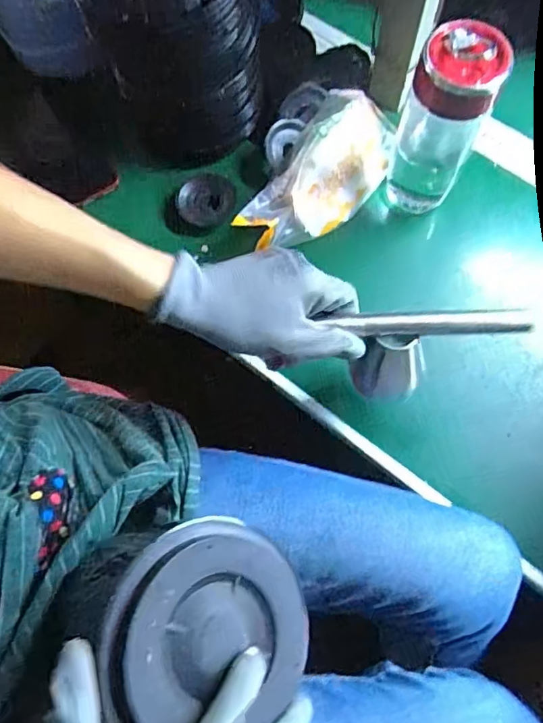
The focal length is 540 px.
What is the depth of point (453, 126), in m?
0.46
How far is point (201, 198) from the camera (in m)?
0.55
